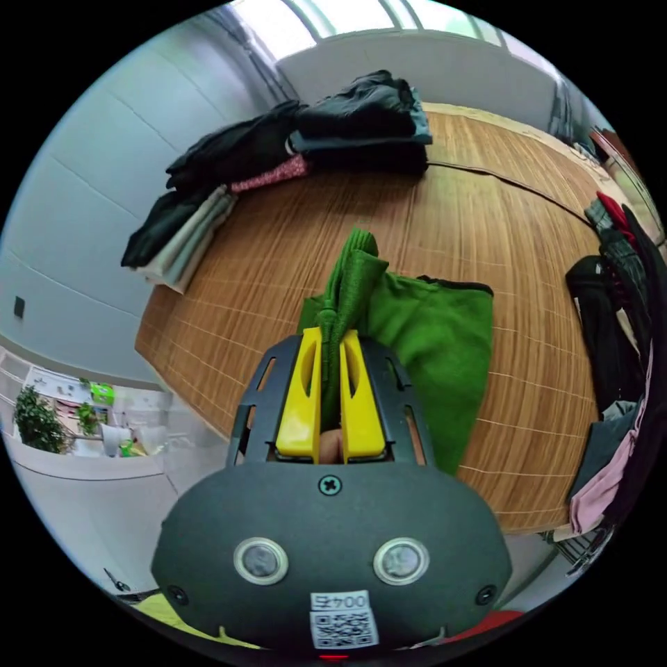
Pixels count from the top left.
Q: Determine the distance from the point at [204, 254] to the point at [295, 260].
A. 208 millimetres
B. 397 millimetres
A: B.
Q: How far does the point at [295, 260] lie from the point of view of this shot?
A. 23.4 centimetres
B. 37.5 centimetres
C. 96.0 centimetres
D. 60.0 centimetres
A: B.
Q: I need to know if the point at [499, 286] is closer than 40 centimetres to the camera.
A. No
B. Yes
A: B.
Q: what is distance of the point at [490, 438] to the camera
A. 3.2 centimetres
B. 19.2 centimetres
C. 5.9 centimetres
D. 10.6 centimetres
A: B.
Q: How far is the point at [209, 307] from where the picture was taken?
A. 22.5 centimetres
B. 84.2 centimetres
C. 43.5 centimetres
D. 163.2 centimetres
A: C.
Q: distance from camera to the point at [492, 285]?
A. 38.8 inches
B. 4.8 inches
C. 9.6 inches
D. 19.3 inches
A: C.
